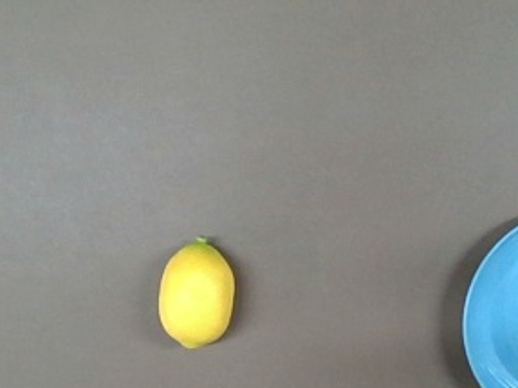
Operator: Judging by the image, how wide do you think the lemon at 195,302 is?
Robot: 6.1 cm
